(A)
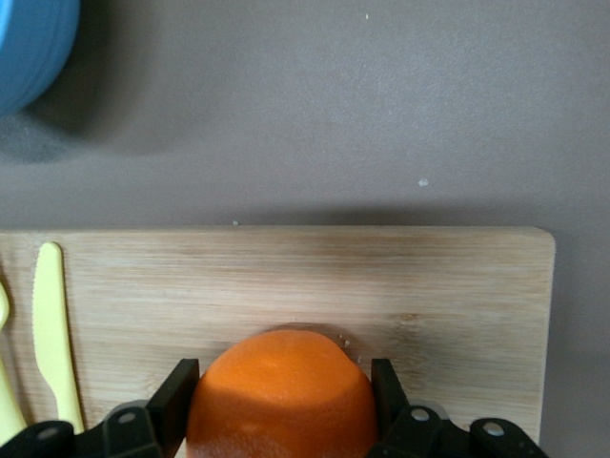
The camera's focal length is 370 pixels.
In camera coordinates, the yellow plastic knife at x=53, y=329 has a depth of 0.189 meters.
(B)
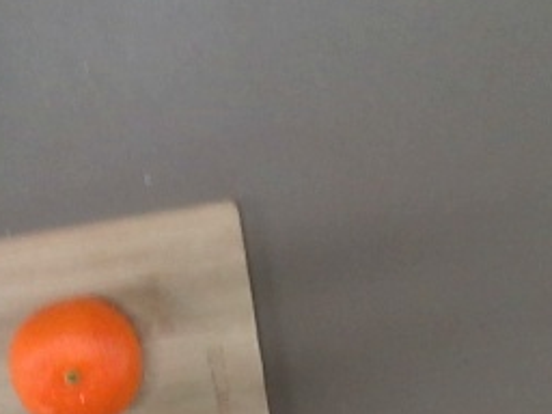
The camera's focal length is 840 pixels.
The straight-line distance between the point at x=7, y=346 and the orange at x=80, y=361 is 0.072 meters.
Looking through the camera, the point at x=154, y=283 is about 0.492 meters away.
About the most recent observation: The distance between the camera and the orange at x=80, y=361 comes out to 0.438 meters.
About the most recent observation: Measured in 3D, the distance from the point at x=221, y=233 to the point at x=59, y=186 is 0.100 meters.
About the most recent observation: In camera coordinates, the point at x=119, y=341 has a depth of 0.451 meters.
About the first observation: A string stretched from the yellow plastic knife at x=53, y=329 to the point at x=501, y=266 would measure 0.218 meters.
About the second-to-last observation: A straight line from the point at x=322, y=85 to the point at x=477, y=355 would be 0.134 meters long.
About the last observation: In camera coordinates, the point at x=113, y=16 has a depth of 0.484 meters.
